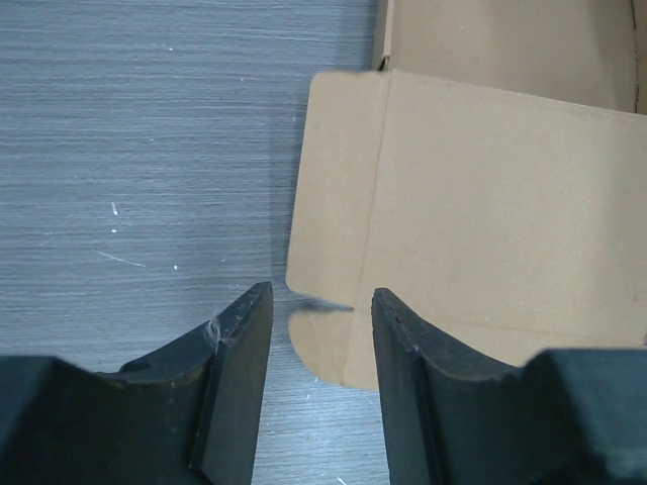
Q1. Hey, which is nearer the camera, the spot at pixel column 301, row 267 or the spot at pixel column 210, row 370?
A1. the spot at pixel column 210, row 370

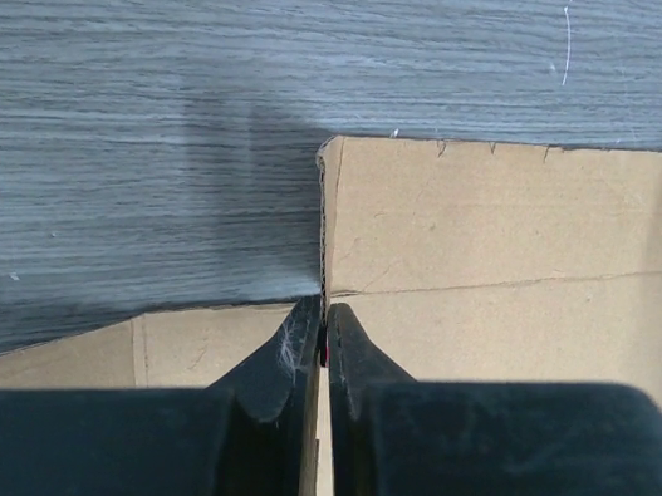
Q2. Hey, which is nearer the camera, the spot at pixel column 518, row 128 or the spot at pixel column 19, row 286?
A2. the spot at pixel column 19, row 286

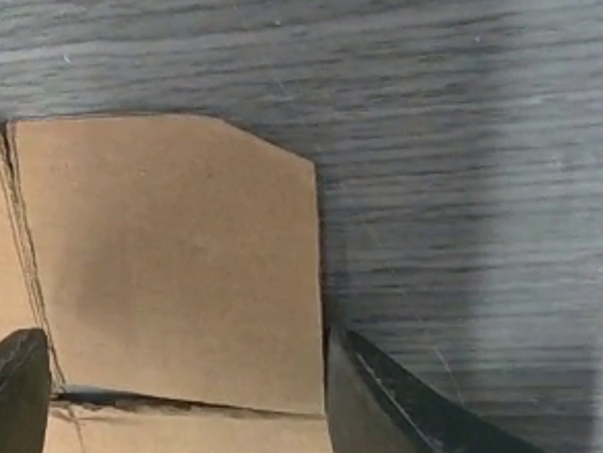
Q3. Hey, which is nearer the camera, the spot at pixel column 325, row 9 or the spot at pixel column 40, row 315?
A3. the spot at pixel column 325, row 9

